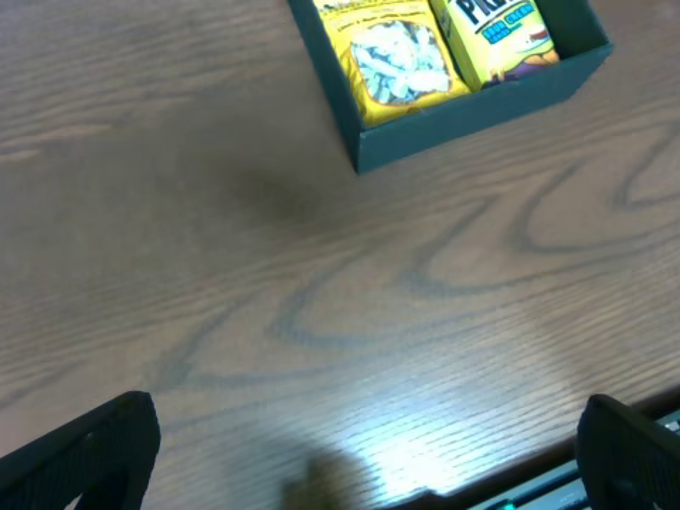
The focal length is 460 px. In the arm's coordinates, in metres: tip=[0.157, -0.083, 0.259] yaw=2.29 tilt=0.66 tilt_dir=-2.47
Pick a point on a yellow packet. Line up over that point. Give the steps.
Yellow packet: pixel (383, 30)
Where the gripper would land: (348, 368)
Offset right in the picture: about 0.023 m
Offset up in the picture: about 0.269 m
Picture right, in the arm's axes = (cos(yaw), sin(yaw)) = (cos(2.29), sin(2.29)) = (-0.659, 0.752)
Picture up, in the arm's axes = (-sin(yaw), cos(yaw)) = (-0.752, -0.659)
Move = offset right * picture right + offset up * picture up = 0.023 * (-0.659, 0.752) + 0.269 * (-0.752, -0.659) = (-0.217, -0.160) m
New position = tip + move = (0.157, -0.083) + (-0.217, -0.160) = (-0.060, -0.243) m
Distance to move = sqrt((-0.217)^2 + (-0.160)^2) = 0.270 m
Lined up to begin with (within 0.02 m)? 0.270 >= 0.02, so no
